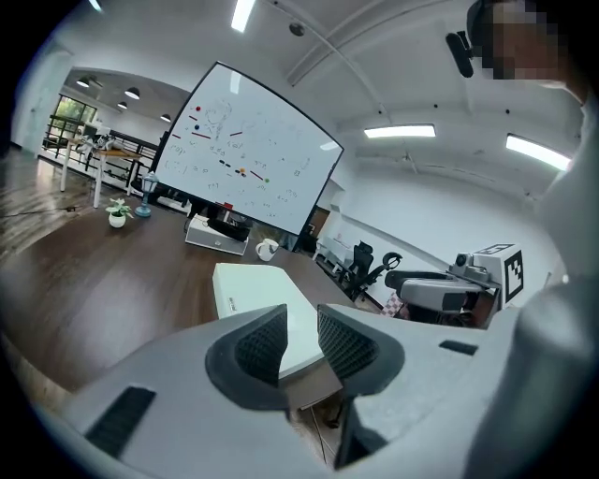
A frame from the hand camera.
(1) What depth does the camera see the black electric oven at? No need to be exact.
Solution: black electric oven not found
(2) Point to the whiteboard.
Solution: <243, 154>
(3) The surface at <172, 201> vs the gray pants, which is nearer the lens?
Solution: gray pants not found
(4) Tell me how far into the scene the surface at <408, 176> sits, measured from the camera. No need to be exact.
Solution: 2.7 metres
